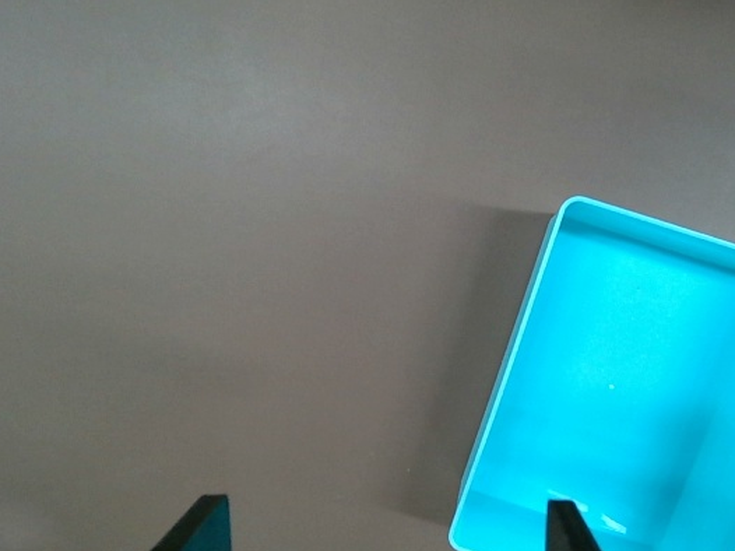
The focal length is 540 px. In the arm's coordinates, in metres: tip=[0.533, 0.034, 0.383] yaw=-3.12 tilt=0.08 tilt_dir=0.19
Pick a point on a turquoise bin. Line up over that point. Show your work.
Turquoise bin: at (668, 350)
Going straight down, the gripper lands at: (442, 324)
Gap right in the image ≈ 0.222 m
Gap up in the image ≈ -0.027 m
Image right, in the arm's axes = (cos(yaw), sin(yaw)) = (cos(-3.12), sin(-3.12)) = (-1.000, -0.022)
Image up, in the arm's axes = (-sin(yaw), cos(yaw)) = (0.022, -1.000)
Move = gap right * image right + gap up * image up = 0.222 * (-1.000, -0.022) + (-0.027) * (0.022, -1.000) = (-0.223, 0.022) m
New position = tip + move = (0.533, 0.034) + (-0.223, 0.022) = (0.310, 0.056) m
Length of the move = sqrt((-0.223)^2 + 0.022^2) = 0.224 m
Already lined up (within 0.02 m)? 0.224 >= 0.02, so no
